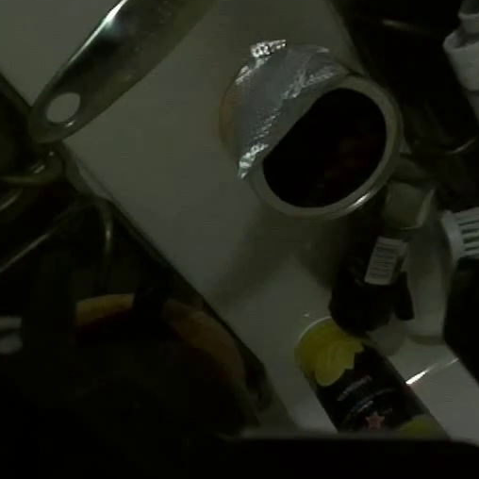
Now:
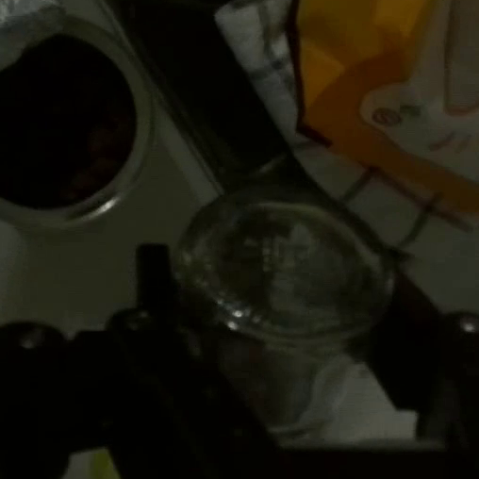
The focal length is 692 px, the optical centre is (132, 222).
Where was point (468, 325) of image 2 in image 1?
on the gripper
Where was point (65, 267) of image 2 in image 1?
[291, 222]
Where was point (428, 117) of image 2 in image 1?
out of view
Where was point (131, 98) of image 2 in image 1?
[383, 124]
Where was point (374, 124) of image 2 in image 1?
out of view
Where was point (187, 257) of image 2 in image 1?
moved
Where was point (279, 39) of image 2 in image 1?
out of view
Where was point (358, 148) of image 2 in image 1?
out of view
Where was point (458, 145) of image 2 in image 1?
out of view
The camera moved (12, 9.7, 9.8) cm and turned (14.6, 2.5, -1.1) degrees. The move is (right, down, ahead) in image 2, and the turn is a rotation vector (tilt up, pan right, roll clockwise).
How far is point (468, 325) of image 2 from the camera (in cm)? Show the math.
Match in image 1: it moves with the camera, so can't triangulate
Depth by eye ≈ 12.4 cm
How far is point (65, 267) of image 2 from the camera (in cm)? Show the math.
Match in image 1: (291, 222)
Lens distortion: small
Without the rotation = (291, 222) rotated by (-14.6, -2.5, 1.1) degrees = (262, 404)
Shift in x = 262 - 65 = 197 px
Pixels from centre = 262 - 132 = 130 px
Depth = (focal length * move right - pixels from centre * move ahead) / shift = (692 * 12 - 130 * 9.8) / 197 = (8304 - 1274) / 197 = 7030 / 197 = 35.7 cm
